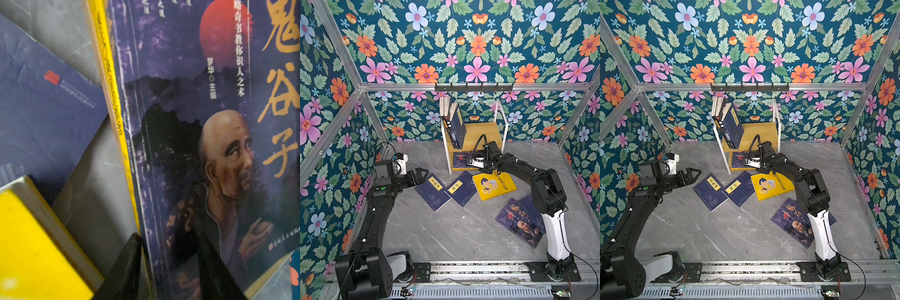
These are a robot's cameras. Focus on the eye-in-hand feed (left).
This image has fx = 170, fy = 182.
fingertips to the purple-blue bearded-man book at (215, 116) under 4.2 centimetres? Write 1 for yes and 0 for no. 0
